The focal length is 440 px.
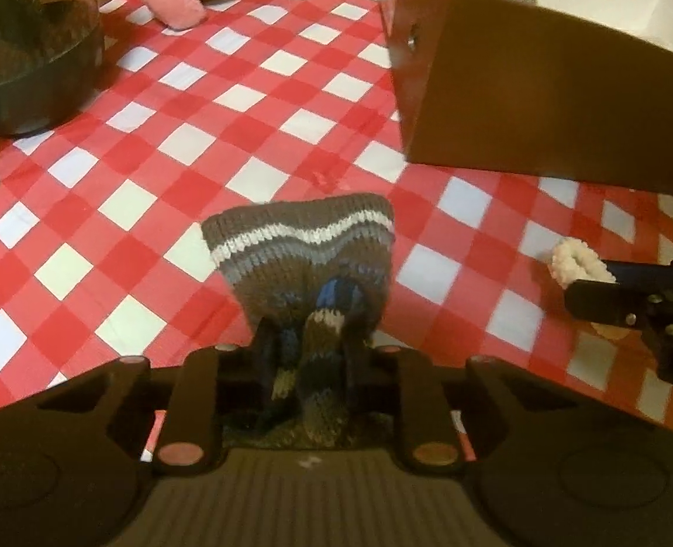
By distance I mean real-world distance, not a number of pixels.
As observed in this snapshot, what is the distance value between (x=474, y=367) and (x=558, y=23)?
17.3 cm

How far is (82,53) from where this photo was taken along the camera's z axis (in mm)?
231

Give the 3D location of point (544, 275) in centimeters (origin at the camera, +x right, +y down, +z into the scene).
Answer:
(11.9, 0.4, 23.1)

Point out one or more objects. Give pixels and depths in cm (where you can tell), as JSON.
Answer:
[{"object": "red-white checked cloth", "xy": [233, 85], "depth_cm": 28.2}, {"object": "brown knitted sock", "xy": [303, 245], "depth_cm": 16.0}, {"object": "scrunchie", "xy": [575, 262], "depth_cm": 18.8}, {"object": "dark green clear jar", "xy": [23, 28]}, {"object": "brown open box", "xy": [555, 85], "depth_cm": 19.8}]

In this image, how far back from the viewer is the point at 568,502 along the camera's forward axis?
0.05m

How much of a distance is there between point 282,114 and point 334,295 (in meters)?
0.17

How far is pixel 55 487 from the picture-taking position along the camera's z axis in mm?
48

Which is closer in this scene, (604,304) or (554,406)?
(554,406)

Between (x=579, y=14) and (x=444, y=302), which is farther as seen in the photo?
(x=579, y=14)

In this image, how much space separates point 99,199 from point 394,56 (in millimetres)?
231

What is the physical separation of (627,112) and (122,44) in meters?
0.39

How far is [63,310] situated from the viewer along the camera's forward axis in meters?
0.19

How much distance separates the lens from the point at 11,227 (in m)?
0.21

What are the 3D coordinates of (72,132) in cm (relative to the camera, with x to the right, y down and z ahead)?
(-18.3, -9.4, 25.0)

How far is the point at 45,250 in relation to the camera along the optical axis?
20.6 cm

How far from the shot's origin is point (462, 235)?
23.8 centimetres

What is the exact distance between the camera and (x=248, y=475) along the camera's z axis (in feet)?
0.19

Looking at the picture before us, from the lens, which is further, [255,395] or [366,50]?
[366,50]
